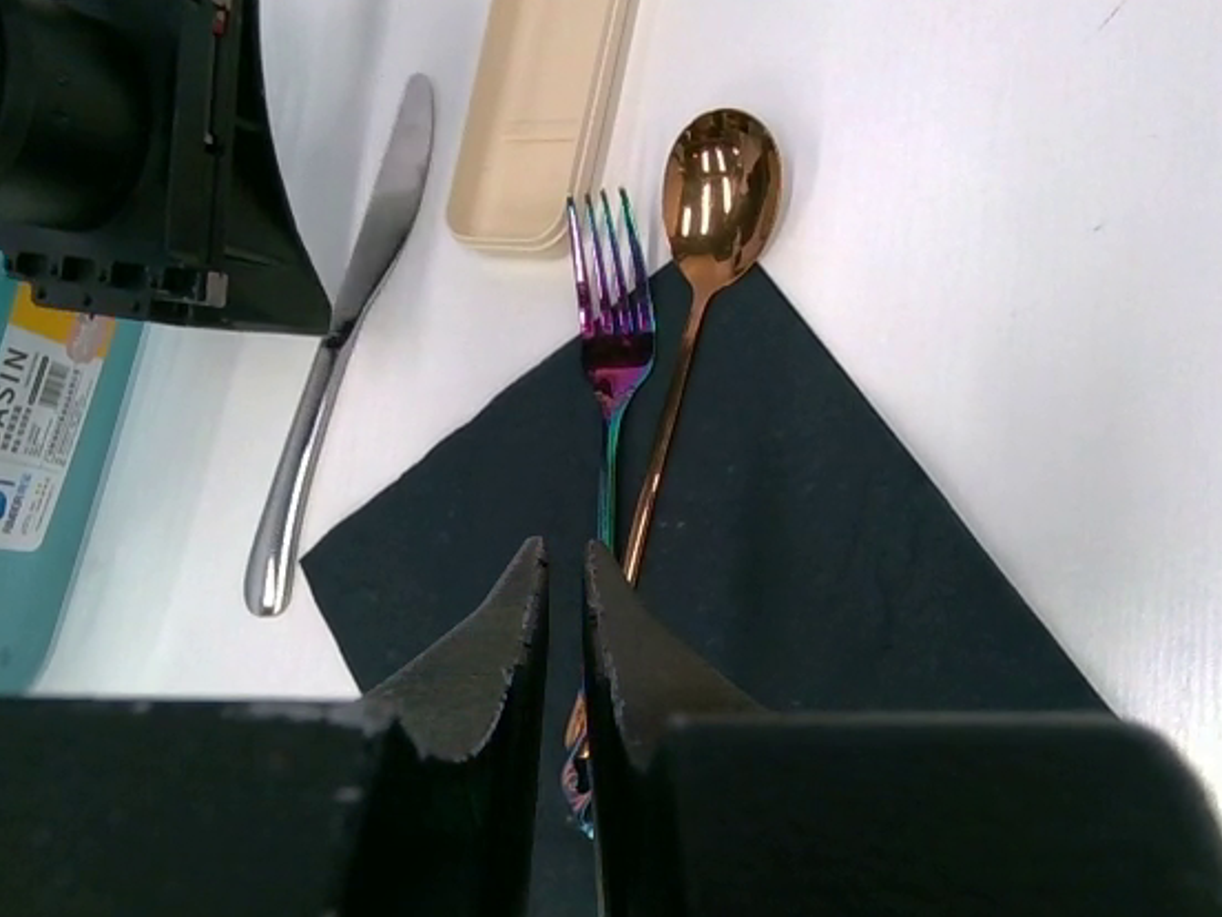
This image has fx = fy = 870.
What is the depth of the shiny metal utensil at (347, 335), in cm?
34.5
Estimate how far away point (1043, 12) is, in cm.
26.0
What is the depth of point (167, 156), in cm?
22.3
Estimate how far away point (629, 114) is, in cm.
31.0
